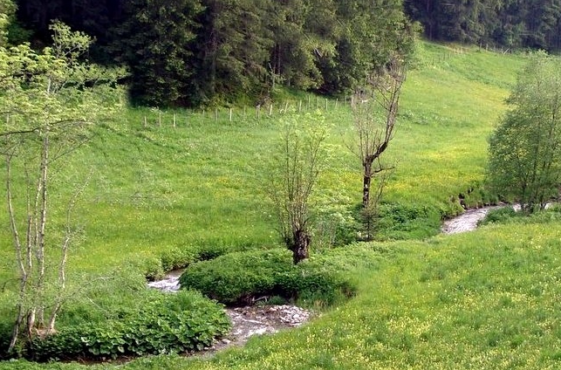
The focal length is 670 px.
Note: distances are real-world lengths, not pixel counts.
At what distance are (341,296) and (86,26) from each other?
110 ft

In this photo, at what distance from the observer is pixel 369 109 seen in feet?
120

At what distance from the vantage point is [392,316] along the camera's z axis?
2120cm

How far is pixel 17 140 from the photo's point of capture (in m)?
20.6

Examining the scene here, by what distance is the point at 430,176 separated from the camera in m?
42.6

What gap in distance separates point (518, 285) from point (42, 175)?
16.1 meters

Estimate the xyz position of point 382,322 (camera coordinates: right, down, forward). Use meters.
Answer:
(3.14, 4.23, 20.72)

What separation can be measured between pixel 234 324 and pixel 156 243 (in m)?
8.52

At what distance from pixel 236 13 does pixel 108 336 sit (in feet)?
111

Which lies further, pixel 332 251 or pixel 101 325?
pixel 332 251

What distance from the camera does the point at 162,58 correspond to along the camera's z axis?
47.5 m

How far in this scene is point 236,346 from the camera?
2138 centimetres

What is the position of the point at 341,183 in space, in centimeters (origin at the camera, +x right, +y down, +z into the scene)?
(367, -8, 4042)

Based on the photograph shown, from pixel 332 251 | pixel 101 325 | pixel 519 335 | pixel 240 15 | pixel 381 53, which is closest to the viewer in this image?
pixel 519 335

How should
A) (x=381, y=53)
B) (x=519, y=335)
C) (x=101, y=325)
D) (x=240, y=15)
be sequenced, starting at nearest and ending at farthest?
(x=519, y=335)
(x=101, y=325)
(x=240, y=15)
(x=381, y=53)

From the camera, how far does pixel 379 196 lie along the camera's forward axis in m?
34.6

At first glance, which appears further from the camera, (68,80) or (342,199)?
(342,199)

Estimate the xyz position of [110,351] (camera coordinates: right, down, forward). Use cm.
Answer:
(-533, 521, 2112)

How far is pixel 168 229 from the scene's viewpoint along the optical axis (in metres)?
32.5

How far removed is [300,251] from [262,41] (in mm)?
27912

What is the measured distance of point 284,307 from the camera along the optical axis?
24999mm

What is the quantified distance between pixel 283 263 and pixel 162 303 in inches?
227

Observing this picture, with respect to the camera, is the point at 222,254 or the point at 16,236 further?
the point at 222,254
